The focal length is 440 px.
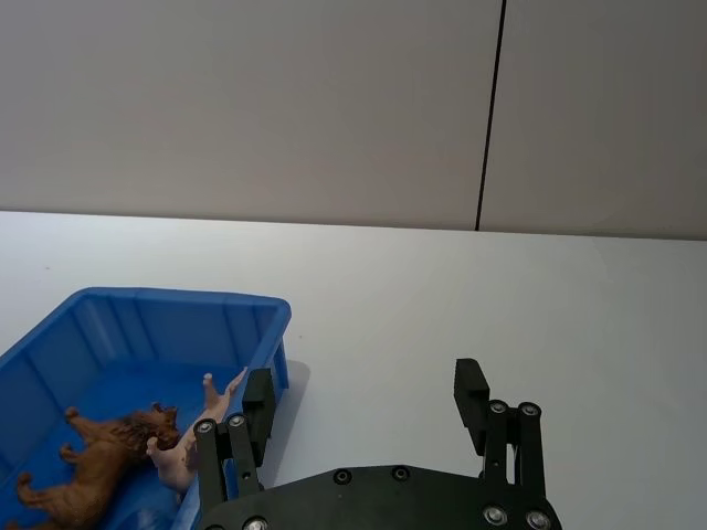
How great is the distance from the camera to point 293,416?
1.063 feet

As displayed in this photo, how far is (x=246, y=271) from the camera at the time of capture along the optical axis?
0.489 meters

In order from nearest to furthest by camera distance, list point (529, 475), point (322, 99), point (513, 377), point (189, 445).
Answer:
point (529, 475) → point (189, 445) → point (513, 377) → point (322, 99)

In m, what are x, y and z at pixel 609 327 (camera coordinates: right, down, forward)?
(0.234, 0.056, 0.392)

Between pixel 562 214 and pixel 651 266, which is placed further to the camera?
pixel 562 214

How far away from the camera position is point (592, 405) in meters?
0.323

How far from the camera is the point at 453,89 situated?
46.6cm

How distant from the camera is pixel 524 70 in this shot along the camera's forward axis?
0.444m

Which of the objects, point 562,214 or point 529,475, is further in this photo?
point 562,214

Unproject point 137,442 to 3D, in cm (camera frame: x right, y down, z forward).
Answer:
(-13.6, 11.3, 27.5)

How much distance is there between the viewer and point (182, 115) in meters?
0.532

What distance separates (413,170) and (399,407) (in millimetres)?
297

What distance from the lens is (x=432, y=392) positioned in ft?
1.113

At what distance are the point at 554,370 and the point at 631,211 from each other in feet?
0.867

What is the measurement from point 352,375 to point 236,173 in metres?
0.331

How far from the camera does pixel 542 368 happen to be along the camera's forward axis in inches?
14.00

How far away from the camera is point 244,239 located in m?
0.548

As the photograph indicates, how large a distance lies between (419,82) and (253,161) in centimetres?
22.4

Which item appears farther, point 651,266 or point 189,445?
point 651,266

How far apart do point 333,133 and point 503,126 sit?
0.632 ft

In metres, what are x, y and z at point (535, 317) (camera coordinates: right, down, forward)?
(0.172, 0.049, 0.407)

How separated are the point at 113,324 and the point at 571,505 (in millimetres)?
356

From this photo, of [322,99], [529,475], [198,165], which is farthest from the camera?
[198,165]
